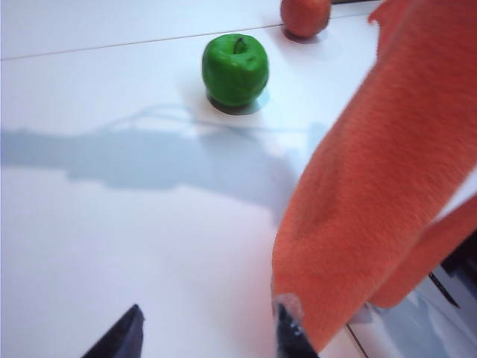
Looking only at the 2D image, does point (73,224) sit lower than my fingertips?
No.
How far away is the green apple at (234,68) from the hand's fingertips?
The fingertips are 317 mm from the green apple at (234,68).
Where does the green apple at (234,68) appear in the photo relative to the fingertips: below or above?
In the photo, the green apple at (234,68) is above the fingertips.
